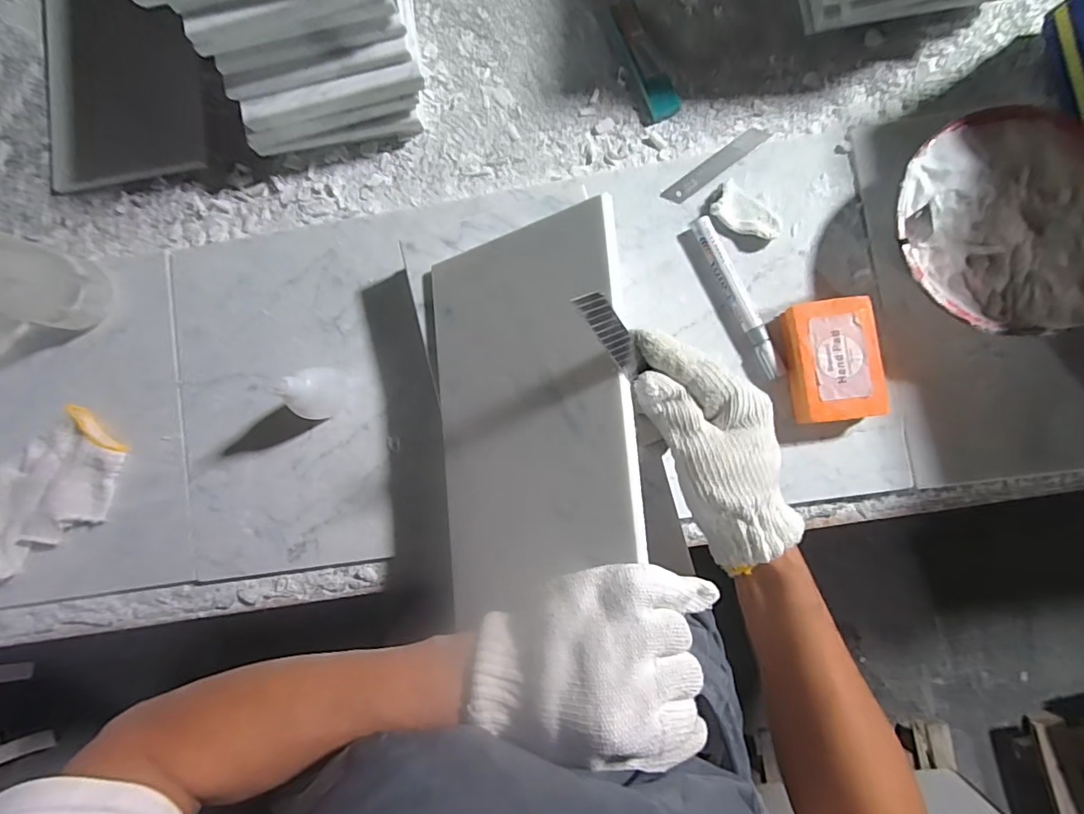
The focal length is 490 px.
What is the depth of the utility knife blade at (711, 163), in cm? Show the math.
Edges: (668, 200), (764, 129)
True span parallel to the image plane ≈ 10.4 cm
Span in pixels = sqrt((764 - 668)^2 + (200 - 129)^2) = 119 px
Depth = focal length * true span / span in pixels = 490 * 10.4 / 119 = 42.8 cm
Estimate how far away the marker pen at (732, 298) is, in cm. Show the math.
Edges: (697, 218), (777, 377)
True span parallel to the image plane ≈ 14.6 cm
Span in pixels = sqrt((777 - 697)^2 + (377 - 218)^2) = 178 px
Depth = focal length * true span / span in pixels = 490 * 14.6 / 178 = 40.2 cm
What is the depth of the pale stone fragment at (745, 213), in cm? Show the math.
Edges: (718, 192), (780, 233)
True span parallel to the image plane ≈ 6.3 cm
Span in pixels = sqrt((780 - 718)^2 + (233 - 192)^2) = 74 px
Depth = focal length * true span / span in pixels = 490 * 6.3 / 74 = 41.7 cm
